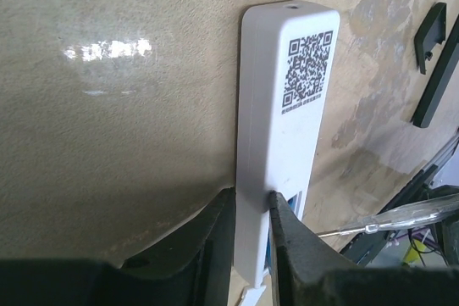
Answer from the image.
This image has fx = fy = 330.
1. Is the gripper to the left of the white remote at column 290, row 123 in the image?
yes
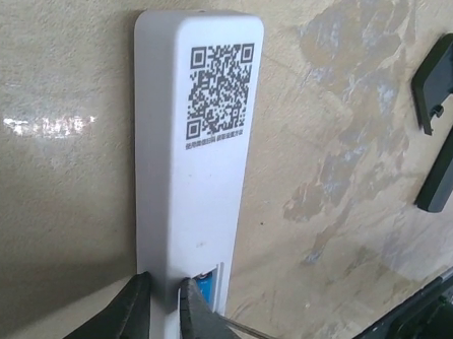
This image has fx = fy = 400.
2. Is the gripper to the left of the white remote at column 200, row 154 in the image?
yes
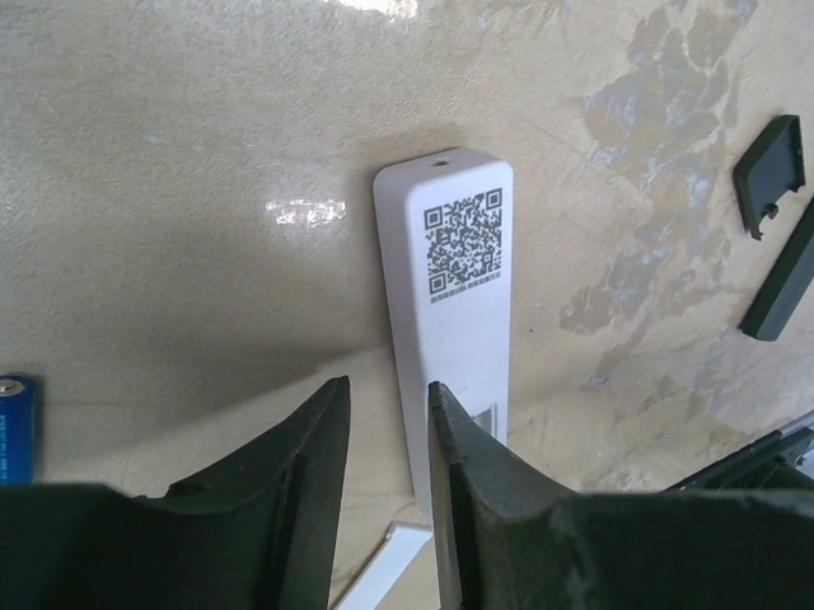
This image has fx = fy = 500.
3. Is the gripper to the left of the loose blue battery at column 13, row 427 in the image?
no
